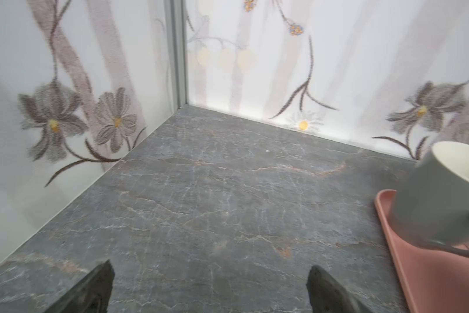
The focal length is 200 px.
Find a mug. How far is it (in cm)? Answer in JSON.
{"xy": [437, 205], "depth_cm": 19.3}
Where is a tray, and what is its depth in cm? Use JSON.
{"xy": [441, 278], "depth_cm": 20.9}
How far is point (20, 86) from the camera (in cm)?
22.4
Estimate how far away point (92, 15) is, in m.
0.278
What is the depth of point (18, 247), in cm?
24.7
